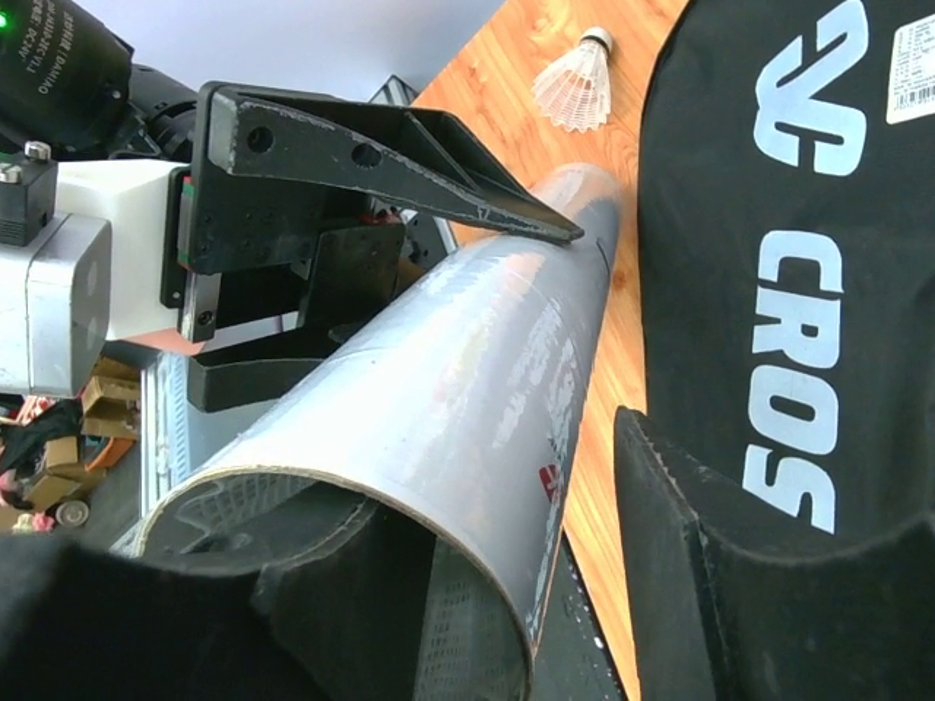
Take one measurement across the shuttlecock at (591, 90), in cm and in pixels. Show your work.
Actual size ≈ 5.5 cm
Edges: (560, 56), (610, 110)
Size in the image = √((610 − 560)² + (110 − 56)²) = 74 px
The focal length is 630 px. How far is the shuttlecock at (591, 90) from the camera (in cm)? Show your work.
Depth = focal length × actual size ÷ size in the image = 630 × 5.5 ÷ 74 = 46.8 cm
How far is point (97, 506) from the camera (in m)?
2.94
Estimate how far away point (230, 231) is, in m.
0.20
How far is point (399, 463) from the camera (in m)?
0.09
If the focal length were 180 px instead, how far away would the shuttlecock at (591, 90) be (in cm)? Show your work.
Depth = focal length × actual size ÷ size in the image = 180 × 5.5 ÷ 74 = 13.4 cm
